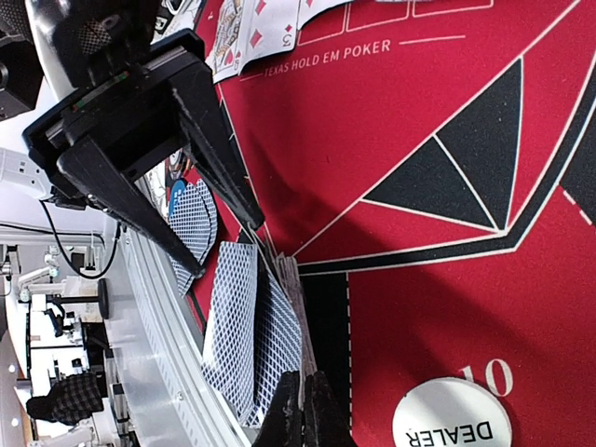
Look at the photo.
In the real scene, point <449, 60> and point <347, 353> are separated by 12.3cm, point to point.
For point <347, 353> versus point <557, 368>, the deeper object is point <347, 353>.
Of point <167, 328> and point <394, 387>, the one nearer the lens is point <394, 387>.
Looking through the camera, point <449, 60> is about 9.6cm away.
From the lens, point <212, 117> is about 13.2cm away.
